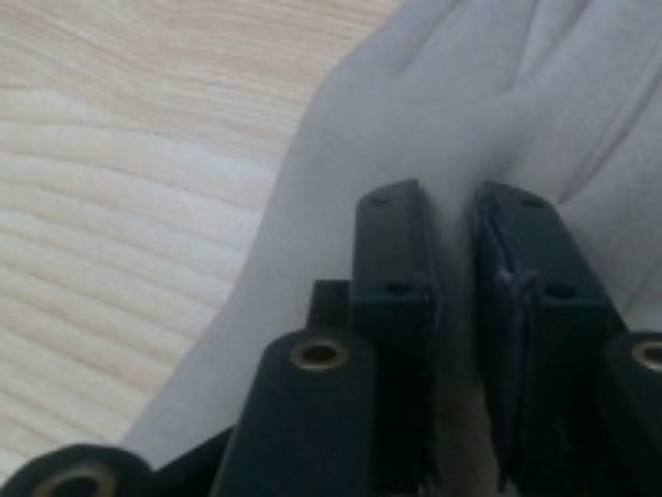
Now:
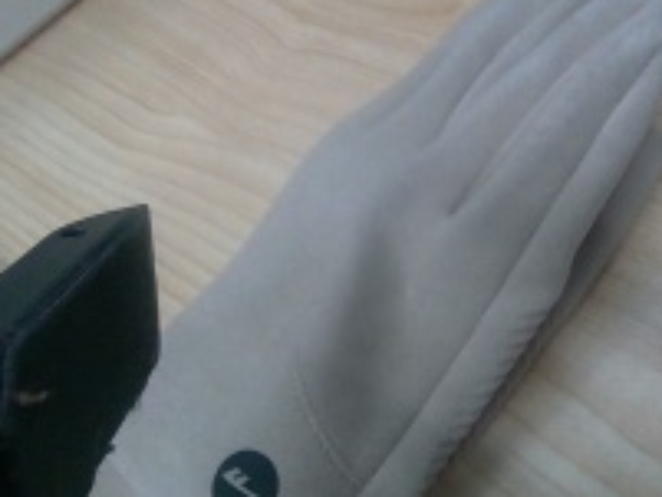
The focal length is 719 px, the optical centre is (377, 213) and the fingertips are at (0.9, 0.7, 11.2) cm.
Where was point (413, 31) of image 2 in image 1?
out of view
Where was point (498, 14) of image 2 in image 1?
out of view
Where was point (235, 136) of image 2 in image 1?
[137, 110]
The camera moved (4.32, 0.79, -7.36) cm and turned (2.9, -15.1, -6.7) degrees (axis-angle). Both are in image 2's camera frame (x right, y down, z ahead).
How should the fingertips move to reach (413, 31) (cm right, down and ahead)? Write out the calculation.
Match in image 1: out of view, so can't triangulate
Depth ≈ 27.2 cm
Right of the camera = (x - centre x) × depth / focal length = (413 - 377) × 27.2 / 719 = 1.4 cm
Down from the camera = (y - centre y) × depth / focal length = (31 - 213) × 27.2 / 719 = -6.9 cm
Offset = (right, down, depth) - fingertips = (1.4, -6.9, 27.2) - (0.9, 0.7, 11.2) = (0.5, -7.6, 16.0) cm
Between the fingers? no
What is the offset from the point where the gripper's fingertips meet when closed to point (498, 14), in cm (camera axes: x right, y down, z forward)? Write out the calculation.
Match in image 1: out of view, so can't triangulate
Depth ≈ 21.5 cm
Right of the camera = (x - centre x) × depth / focal length = (498 - 377) × 21.5 / 719 = 3.6 cm
Down from the camera = (y - centre y) × depth / focal length = (14 - 213) × 21.5 / 719 = -6.0 cm
Offset = (right, down, depth) - fingertips = (3.6, -6.0, 21.5) - (0.9, 0.7, 11.2) = (2.7, -6.7, 10.3) cm
Between the fingers? no
